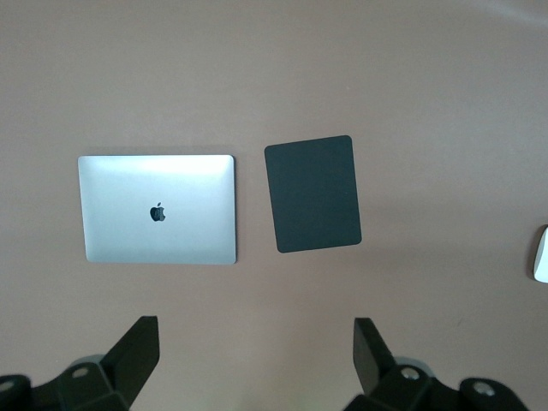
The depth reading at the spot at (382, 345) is 12.3cm.
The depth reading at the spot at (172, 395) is 70.5cm.
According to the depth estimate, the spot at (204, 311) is 67.6cm from the camera.
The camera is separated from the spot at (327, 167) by 62.6cm.
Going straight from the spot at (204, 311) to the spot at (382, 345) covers 60.4cm.
